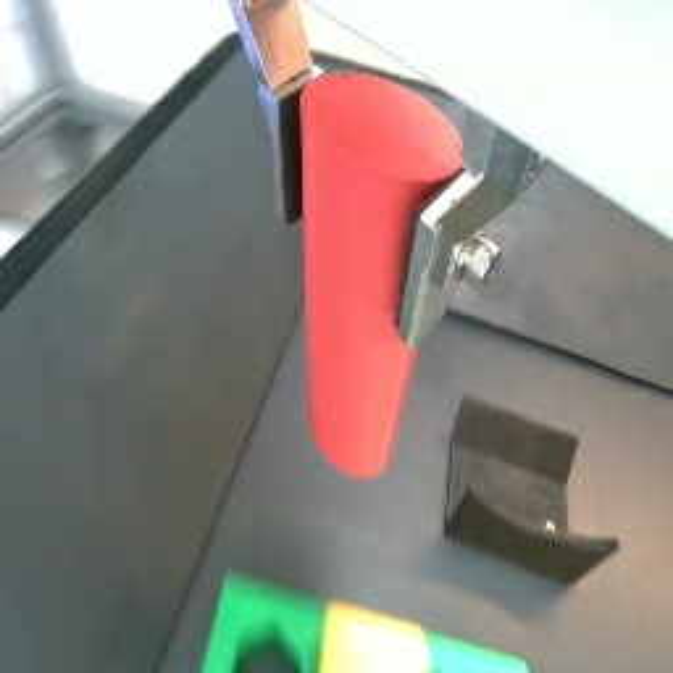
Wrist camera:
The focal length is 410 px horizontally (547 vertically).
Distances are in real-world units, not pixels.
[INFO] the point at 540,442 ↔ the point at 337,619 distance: 27.4 cm
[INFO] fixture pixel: 524,485
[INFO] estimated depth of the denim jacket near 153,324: Not in view
